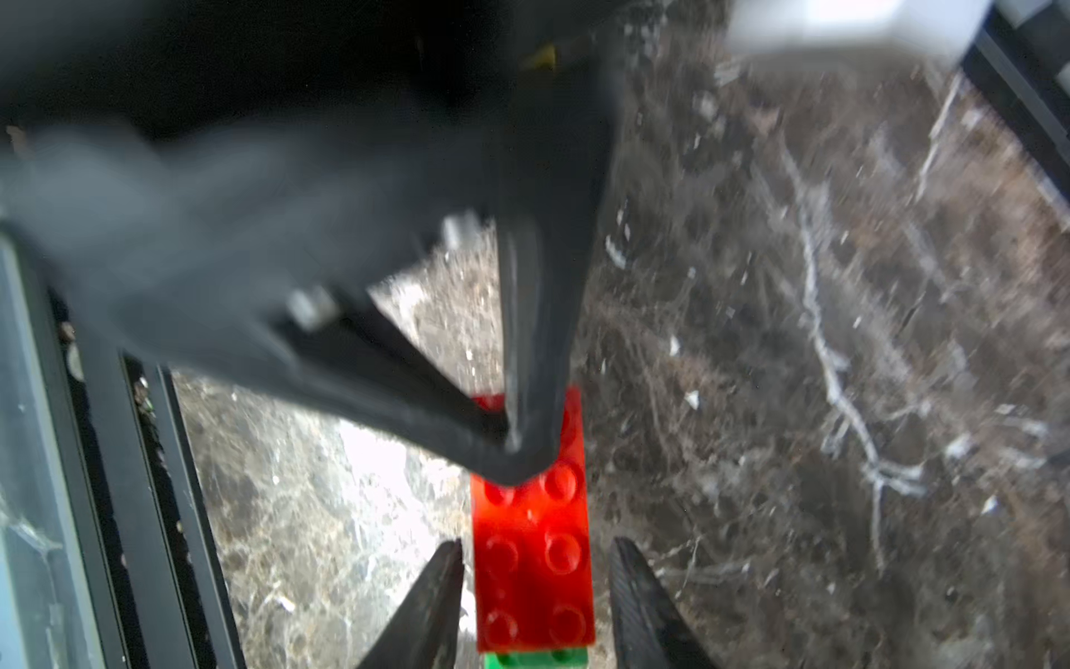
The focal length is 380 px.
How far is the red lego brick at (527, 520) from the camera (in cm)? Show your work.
Physical span ≈ 3.0 cm
Endpoints: (473, 523), (587, 517)
Span in pixels = sqrt((587 - 473)^2 + (523 - 517)^2) = 114 px
Depth = focal length * physical span / span in pixels = 380 * 3.0 / 114 = 10.0 cm
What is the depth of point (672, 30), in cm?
23.0
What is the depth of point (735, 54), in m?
0.229
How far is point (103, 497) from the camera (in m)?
0.190
